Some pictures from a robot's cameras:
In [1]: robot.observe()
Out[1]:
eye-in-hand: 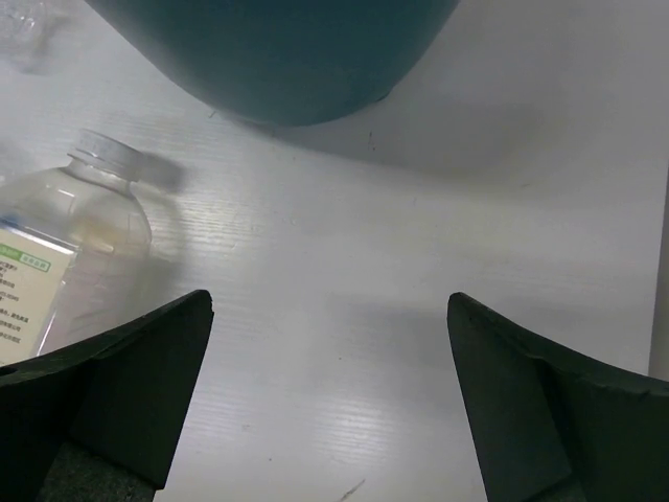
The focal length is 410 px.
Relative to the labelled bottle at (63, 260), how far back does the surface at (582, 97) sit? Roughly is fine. 10 centimetres
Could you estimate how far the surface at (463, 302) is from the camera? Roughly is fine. 13 centimetres
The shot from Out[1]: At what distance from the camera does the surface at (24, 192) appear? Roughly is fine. 22 centimetres
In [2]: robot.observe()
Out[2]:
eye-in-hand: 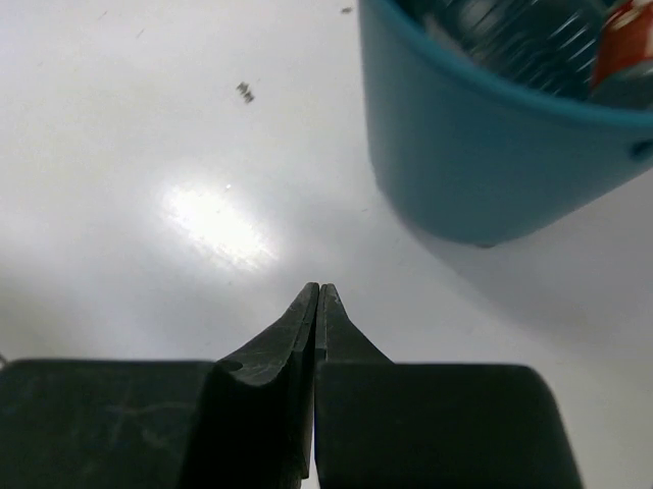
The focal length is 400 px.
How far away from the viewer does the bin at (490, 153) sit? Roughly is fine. 20 centimetres
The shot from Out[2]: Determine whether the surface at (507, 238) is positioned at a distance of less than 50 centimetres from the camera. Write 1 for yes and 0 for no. 1
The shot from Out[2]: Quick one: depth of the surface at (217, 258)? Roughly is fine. 42 centimetres
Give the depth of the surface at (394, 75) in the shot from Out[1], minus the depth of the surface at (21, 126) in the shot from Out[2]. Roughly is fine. -24 centimetres
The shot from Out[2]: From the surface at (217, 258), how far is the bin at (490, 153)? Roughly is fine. 31 centimetres
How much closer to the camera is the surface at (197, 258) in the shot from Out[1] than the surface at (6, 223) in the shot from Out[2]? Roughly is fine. 15 centimetres
